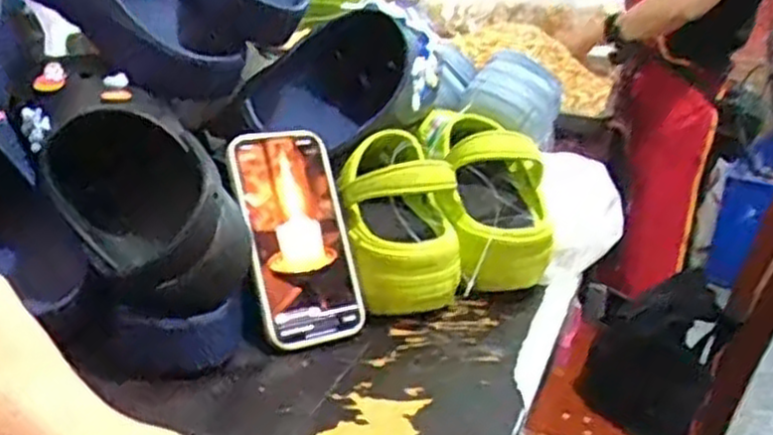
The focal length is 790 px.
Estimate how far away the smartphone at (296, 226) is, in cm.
60.7
